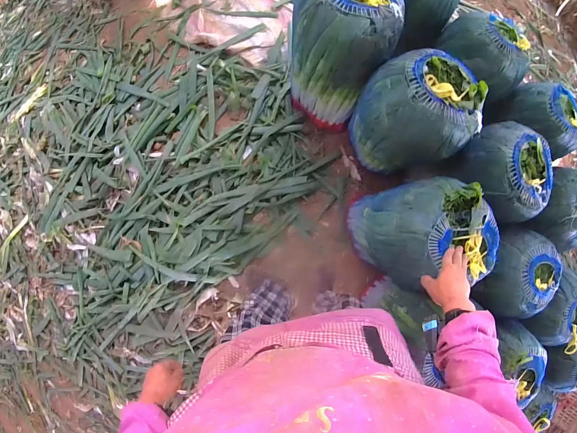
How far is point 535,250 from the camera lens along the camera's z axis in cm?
60.9

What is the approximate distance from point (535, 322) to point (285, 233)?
988 millimetres

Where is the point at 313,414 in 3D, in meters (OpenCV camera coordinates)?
(0.020, 0.157, 0.211)

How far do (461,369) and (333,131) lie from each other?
1058 millimetres

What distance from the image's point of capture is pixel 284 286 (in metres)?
1.19

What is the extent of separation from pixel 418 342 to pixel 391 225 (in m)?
0.28

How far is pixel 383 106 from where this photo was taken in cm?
66.1

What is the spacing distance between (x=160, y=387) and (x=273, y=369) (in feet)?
0.96

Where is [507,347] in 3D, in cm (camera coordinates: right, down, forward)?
(58.6, 35.2, 62.6)

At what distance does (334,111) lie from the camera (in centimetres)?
110.6

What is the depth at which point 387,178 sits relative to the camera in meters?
1.18

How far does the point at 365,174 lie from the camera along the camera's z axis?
4.092 feet

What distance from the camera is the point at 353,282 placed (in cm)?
126.0

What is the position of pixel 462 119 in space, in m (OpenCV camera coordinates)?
(0.375, -0.207, 0.575)

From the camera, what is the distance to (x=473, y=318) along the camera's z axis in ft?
1.29

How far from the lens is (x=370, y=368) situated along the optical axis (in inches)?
13.03

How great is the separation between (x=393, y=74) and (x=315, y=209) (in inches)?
28.48

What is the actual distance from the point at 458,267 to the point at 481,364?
0.24 meters
